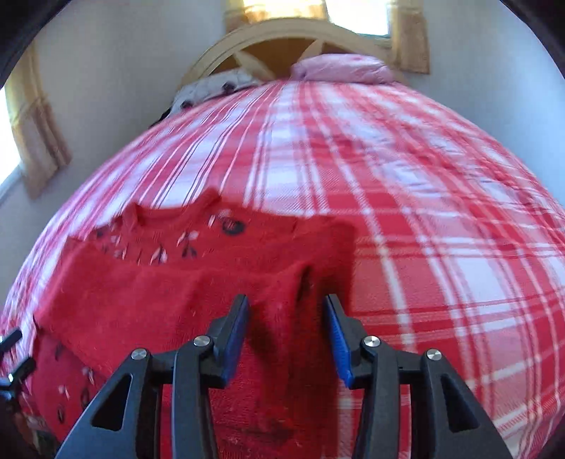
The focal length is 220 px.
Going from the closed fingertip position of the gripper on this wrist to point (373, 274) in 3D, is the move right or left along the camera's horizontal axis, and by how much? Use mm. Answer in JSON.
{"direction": "right", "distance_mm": 64}

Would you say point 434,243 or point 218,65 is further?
point 218,65

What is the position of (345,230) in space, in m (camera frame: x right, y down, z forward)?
(0.049, -0.010, 0.170)

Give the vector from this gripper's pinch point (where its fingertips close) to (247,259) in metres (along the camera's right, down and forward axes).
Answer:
(-0.031, -0.023, 0.041)

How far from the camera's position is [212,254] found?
183 mm

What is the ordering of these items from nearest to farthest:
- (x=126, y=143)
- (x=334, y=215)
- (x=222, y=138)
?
(x=334, y=215) < (x=222, y=138) < (x=126, y=143)

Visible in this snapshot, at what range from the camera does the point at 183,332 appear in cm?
13.5

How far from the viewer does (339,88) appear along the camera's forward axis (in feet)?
2.485

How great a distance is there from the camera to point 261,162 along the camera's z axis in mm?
317

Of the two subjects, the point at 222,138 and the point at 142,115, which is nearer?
the point at 222,138

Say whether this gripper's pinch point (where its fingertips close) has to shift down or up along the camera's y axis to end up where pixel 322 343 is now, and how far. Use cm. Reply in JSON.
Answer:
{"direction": "down", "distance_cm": 2.1}

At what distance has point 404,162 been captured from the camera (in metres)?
0.266

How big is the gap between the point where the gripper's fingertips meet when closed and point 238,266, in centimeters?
5.6

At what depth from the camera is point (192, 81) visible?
4.245 feet

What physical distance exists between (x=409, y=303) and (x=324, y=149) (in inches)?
10.59

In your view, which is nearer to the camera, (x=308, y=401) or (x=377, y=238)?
(x=308, y=401)

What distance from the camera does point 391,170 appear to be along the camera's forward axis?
25.3cm

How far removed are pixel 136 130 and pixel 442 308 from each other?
2370 millimetres

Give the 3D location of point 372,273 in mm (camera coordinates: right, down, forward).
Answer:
(64, 23, 149)

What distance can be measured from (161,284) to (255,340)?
0.107 metres

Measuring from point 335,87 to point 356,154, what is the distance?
0.747 m

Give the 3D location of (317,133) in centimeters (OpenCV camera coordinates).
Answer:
(6.2, -20.7, 37.0)

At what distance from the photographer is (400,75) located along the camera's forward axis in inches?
42.45

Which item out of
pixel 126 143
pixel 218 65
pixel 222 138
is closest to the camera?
pixel 222 138

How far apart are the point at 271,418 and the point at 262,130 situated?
480 mm

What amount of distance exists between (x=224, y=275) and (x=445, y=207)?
9.24 inches

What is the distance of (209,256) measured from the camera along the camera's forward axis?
0.182 m
